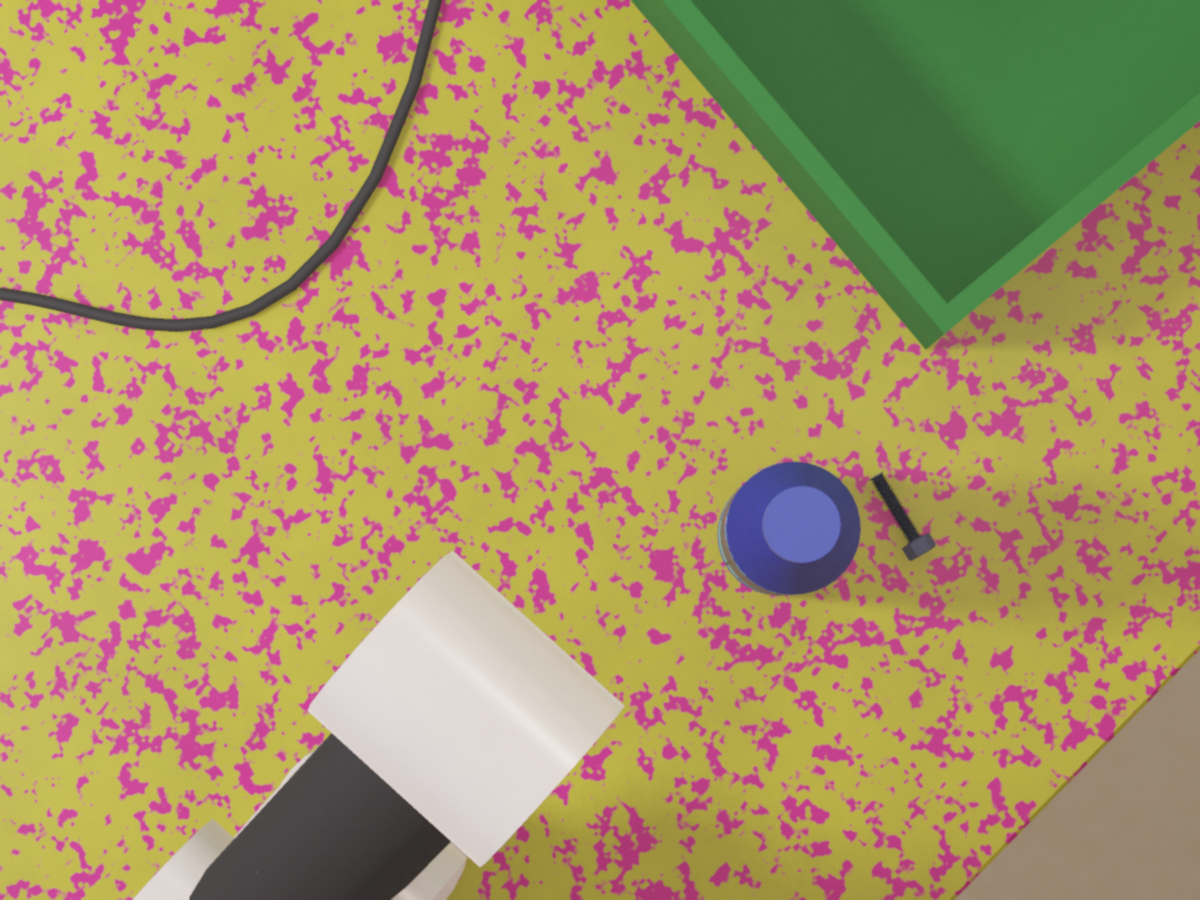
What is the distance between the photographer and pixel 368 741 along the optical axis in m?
0.890

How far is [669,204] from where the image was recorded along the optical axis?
1.312 meters

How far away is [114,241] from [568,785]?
12.61 inches

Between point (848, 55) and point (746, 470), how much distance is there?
7.63 inches

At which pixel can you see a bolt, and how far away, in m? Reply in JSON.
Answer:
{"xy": [903, 520], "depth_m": 1.295}

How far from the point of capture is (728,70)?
1.240m

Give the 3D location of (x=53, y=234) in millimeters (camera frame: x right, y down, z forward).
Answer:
(-248, -98, 1313)

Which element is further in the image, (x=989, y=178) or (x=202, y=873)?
(x=989, y=178)

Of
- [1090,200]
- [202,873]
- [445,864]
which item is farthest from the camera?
[1090,200]

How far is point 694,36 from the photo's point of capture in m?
1.241

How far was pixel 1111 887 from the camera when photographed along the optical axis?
216.6 centimetres

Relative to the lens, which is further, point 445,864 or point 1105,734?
point 1105,734

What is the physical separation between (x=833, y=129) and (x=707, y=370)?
12.3 centimetres

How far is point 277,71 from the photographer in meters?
1.317

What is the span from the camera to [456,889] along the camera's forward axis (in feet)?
4.253

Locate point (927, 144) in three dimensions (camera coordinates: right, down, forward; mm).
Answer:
(148, -138, 1310)

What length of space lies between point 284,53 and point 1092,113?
36.8 centimetres

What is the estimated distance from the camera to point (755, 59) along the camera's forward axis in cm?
131.3
